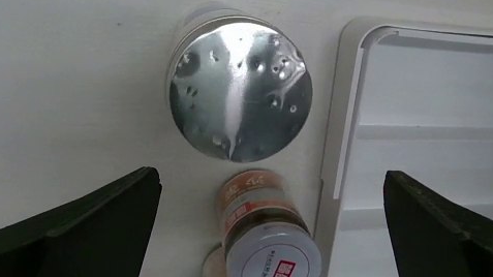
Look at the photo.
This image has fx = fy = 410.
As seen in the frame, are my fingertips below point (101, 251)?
No.
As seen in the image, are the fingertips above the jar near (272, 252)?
Yes.
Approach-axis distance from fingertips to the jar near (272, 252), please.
2.0 centimetres.
